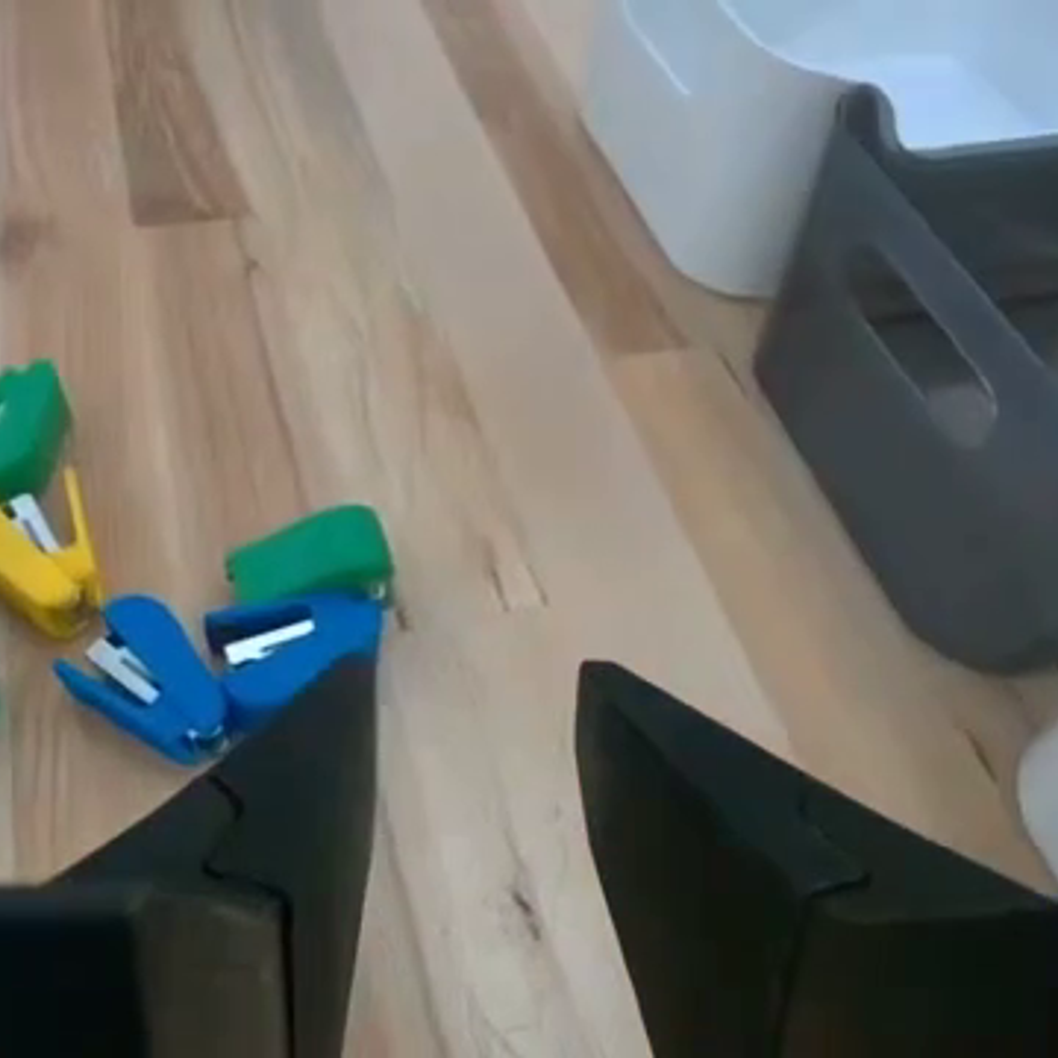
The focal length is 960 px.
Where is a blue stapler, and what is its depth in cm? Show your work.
Location: (157, 692)
Edges: (122, 725), (190, 644)
Size in pixels = sqrt((190 - 122)^2 + (725 - 644)^2) = 106 px
Physical size: about 2.2 cm
Distance from the camera = focal length * physical size / size in pixels = 960 * 2.2 / 106 = 19.9 cm
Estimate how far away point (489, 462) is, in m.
0.266
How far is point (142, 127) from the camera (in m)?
0.343
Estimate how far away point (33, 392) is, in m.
0.250
